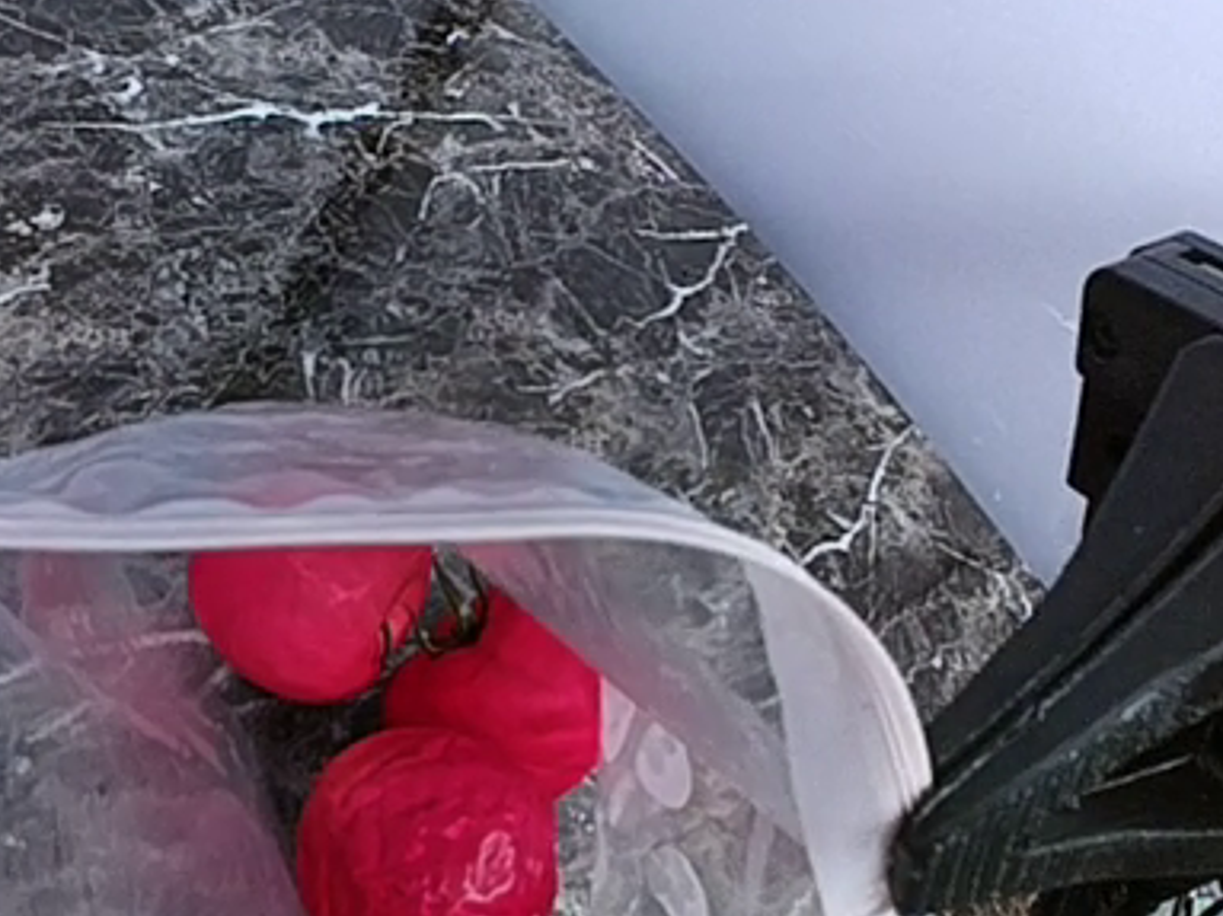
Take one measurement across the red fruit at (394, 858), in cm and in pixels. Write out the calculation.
Actual span ≈ 6.9 cm
Endpoints: (298, 858), (554, 858)
Apparent span = 554 - 298 = 256 px
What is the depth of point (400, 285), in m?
0.510
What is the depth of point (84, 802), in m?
0.311
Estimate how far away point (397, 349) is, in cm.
48.5
